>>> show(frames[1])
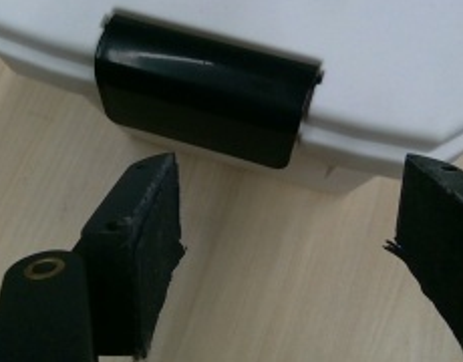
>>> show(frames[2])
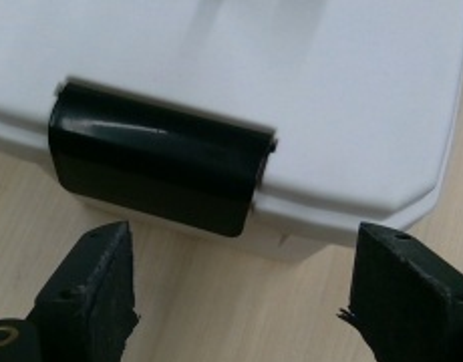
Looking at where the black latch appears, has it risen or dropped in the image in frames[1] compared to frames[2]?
risen
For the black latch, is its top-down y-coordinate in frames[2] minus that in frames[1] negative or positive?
positive
